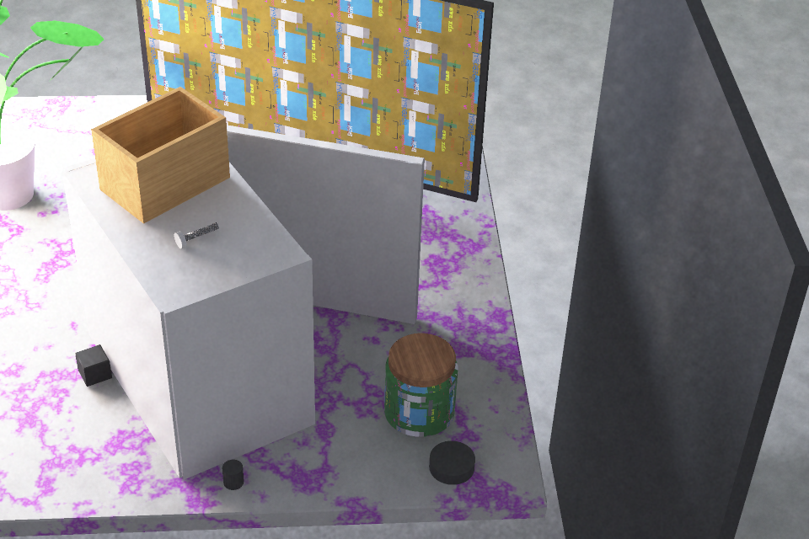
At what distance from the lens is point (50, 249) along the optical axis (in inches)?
77.64

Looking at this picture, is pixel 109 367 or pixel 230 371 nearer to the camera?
pixel 230 371

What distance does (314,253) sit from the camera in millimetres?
1837

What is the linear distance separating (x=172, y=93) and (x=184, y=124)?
48 mm

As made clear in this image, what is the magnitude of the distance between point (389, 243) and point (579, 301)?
831 mm

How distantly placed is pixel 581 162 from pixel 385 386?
204.0 centimetres

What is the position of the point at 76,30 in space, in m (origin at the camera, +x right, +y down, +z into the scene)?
(-0.447, -0.325, 1.931)

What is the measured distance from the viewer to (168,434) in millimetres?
1650

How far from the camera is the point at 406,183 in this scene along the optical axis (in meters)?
1.725

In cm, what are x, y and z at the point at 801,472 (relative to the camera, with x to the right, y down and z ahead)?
(81.0, 41.3, 289.1)

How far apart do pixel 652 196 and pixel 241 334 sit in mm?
699

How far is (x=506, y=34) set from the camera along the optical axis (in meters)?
4.104

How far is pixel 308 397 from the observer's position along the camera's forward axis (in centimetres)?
170.6

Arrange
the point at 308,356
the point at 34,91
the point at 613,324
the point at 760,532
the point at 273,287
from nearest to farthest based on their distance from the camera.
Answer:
the point at 273,287
the point at 308,356
the point at 613,324
the point at 760,532
the point at 34,91

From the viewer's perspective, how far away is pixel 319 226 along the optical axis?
1804 mm

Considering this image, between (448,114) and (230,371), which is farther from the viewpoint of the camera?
(448,114)

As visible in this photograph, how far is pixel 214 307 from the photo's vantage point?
1.527m
